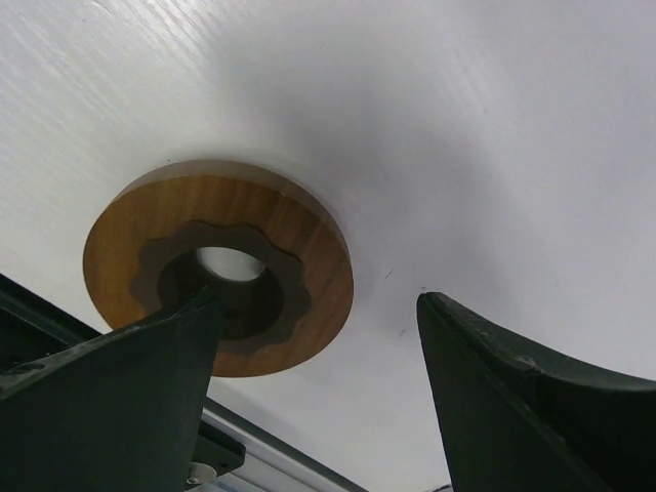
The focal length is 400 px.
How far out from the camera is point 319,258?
5.67 inches

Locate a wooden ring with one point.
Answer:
(220, 267)

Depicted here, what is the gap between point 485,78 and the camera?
0.131 metres

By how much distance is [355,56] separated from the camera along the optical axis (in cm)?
12.7

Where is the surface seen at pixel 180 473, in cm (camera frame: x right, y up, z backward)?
(-3.9, -6.2, -10.7)

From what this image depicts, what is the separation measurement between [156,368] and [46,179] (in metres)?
0.103

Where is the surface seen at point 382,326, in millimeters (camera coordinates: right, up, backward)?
(28, -41, -199)

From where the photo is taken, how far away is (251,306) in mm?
171

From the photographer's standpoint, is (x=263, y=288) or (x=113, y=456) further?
(x=263, y=288)

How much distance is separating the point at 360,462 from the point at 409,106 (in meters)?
0.250

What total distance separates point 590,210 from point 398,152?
0.085m

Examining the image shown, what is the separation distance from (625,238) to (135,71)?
0.202 meters

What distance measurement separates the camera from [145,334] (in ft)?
0.302

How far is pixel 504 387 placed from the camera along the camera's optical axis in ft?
0.255

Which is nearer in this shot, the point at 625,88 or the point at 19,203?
the point at 625,88

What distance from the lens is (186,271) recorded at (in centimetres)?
16.2

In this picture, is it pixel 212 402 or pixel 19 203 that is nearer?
pixel 19 203

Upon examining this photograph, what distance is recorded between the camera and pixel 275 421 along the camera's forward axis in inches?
9.78
